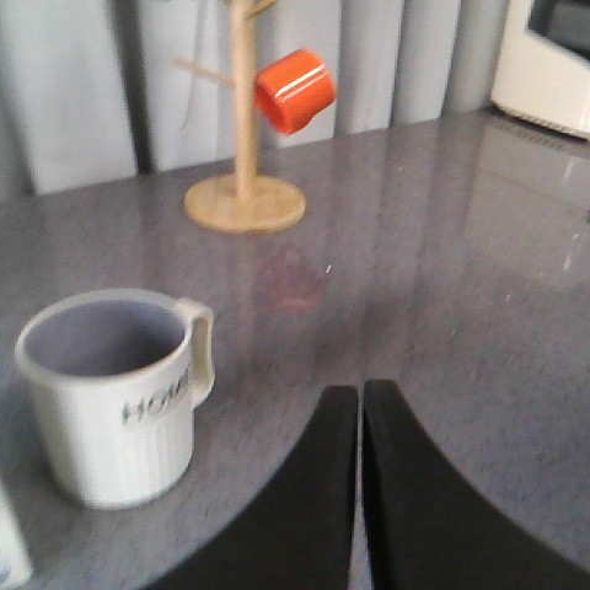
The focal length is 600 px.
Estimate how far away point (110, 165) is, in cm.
66.2
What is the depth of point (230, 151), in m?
0.75
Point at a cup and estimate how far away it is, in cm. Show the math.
Position in the image: (117, 365)
Edge pixels: (31, 400), (206, 396)
Span in pixels = sqrt((206 - 31)^2 + (400 - 396)^2) = 175 px
Real span: about 9.7 cm
Distance from the camera = focal length * real span / span in pixels = 600 * 9.7 / 175 = 33.3 cm
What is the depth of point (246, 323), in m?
0.49
